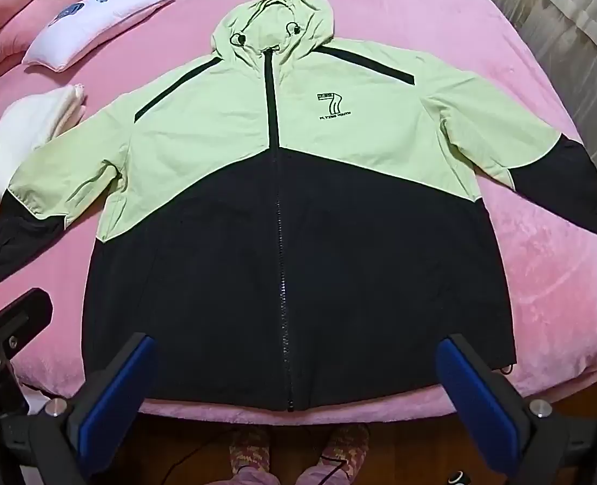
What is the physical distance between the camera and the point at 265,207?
1.435 feet

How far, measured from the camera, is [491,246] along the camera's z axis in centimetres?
38.3

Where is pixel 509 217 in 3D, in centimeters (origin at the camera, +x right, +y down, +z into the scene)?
(29.9, -3.5, 40.0)

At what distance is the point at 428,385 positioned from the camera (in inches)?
13.31

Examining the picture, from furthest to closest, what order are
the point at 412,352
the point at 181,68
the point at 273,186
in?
the point at 181,68 > the point at 273,186 > the point at 412,352

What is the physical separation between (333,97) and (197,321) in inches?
15.61

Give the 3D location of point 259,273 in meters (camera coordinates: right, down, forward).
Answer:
(-0.048, 0.039, 0.405)

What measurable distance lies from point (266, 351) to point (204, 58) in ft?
1.82

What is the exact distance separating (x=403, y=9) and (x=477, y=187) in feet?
1.70

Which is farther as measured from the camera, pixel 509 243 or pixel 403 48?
pixel 403 48

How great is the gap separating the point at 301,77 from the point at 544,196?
447 millimetres

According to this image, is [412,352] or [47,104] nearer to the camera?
[412,352]

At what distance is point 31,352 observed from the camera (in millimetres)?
383

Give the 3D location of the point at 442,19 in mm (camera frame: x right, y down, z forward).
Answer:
(338, -521, 592)

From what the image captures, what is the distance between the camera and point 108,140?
51.3cm

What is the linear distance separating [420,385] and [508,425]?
312 mm

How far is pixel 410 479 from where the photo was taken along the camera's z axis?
0.71m

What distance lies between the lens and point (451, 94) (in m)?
0.49

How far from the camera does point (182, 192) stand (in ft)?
1.50

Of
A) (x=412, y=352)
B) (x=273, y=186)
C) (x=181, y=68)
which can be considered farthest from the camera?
(x=181, y=68)

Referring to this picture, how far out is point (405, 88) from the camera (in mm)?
497

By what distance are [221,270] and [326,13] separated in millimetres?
589

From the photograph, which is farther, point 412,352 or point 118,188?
point 118,188
